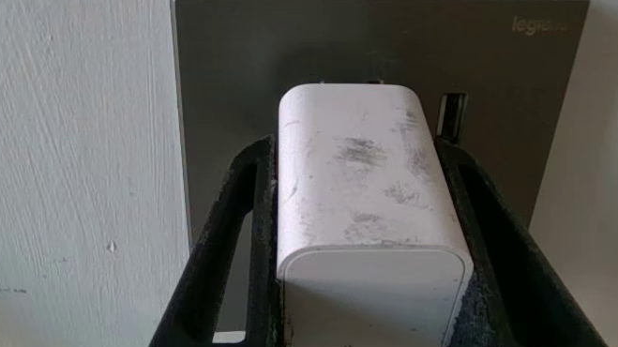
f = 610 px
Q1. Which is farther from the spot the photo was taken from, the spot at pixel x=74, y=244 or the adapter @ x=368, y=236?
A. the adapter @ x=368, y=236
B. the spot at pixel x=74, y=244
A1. B

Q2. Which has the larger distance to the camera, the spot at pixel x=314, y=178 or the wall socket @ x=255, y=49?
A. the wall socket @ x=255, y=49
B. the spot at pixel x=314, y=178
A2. A

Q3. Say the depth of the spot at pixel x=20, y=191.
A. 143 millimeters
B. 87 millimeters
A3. A

